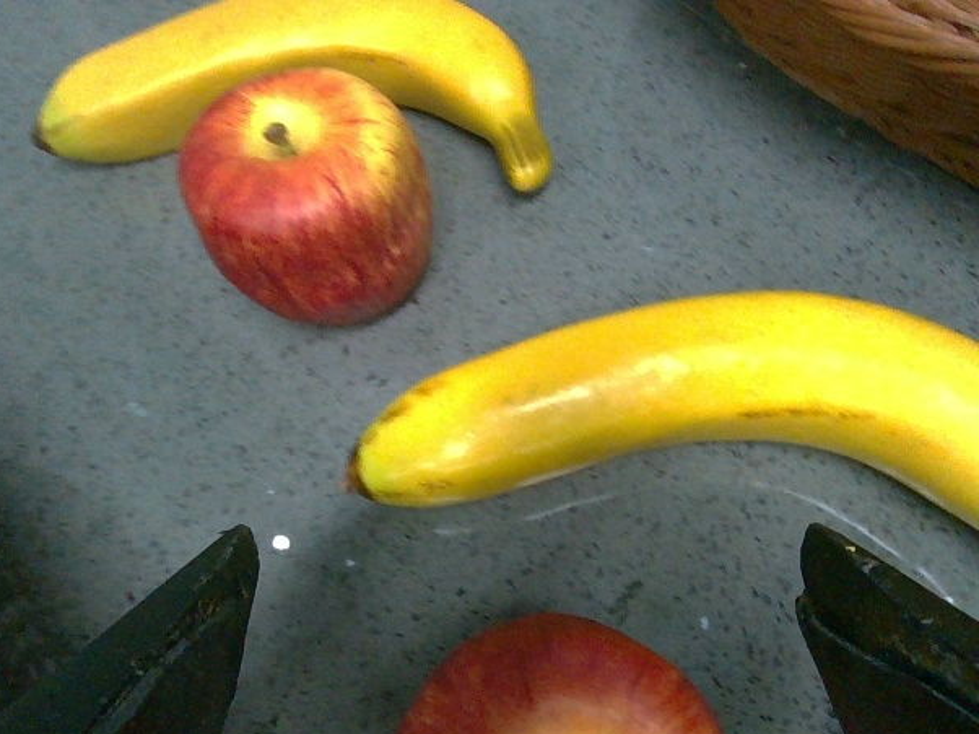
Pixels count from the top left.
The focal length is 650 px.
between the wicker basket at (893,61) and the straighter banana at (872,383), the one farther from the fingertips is the wicker basket.
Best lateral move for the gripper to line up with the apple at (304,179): left.
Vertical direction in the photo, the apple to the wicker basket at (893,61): up.
